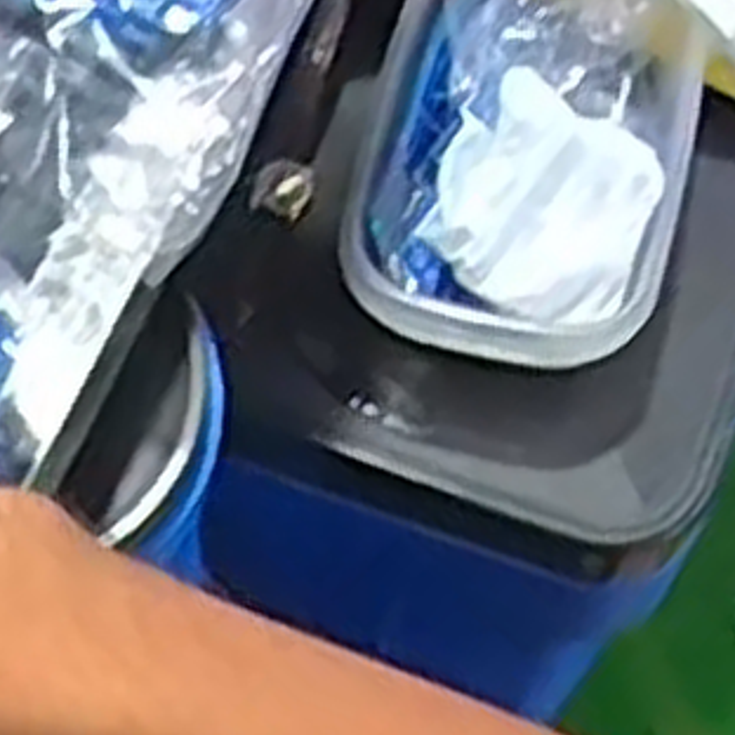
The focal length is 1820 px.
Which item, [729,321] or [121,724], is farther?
[729,321]

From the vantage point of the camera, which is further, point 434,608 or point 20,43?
point 434,608

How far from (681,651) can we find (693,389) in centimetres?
49.9

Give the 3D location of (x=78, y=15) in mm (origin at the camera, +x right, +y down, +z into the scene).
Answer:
(-75, -91, 469)

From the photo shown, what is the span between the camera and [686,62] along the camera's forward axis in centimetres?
74.0

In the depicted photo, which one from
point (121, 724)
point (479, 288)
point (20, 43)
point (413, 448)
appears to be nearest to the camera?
point (121, 724)

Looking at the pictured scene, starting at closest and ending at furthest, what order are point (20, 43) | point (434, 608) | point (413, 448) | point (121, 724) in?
point (121, 724), point (20, 43), point (413, 448), point (434, 608)

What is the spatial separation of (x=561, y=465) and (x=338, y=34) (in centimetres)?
20.3

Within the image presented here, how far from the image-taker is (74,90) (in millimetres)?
464

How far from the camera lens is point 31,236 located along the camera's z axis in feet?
1.529

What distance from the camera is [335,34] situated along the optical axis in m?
0.759

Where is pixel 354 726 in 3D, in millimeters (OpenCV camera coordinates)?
(-2, 65, 329)

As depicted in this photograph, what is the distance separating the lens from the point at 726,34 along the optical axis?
0.731 metres

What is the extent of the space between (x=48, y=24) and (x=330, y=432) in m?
0.299

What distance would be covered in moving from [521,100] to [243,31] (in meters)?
0.187

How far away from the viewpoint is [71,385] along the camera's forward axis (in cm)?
45.7

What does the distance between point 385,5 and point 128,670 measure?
0.493 m

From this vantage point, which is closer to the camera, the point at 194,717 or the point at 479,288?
the point at 194,717

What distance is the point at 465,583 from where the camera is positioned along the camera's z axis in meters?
0.838

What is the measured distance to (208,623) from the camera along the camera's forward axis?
1.053 ft

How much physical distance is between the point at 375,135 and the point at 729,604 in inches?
22.69

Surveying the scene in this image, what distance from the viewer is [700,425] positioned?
733 millimetres

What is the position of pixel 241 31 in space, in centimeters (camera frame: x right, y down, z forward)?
(-3.4, -9.0, 48.9)
